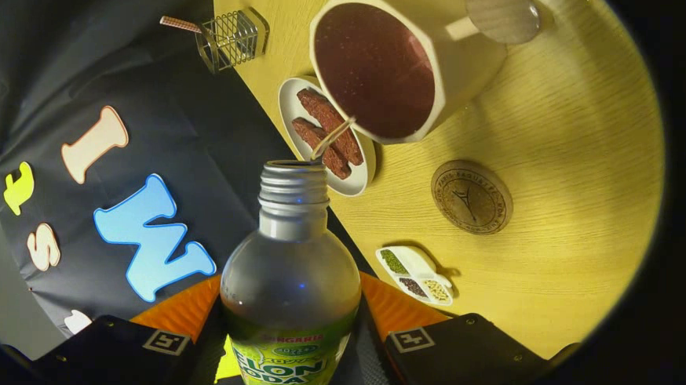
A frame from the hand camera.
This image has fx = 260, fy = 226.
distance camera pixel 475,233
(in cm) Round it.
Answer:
23cm
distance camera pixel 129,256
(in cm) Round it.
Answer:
48cm
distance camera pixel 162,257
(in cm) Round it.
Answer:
51cm
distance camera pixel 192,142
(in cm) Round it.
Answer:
55cm
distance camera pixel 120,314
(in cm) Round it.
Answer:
45cm
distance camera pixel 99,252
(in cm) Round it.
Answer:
45cm
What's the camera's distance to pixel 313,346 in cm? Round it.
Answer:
9cm
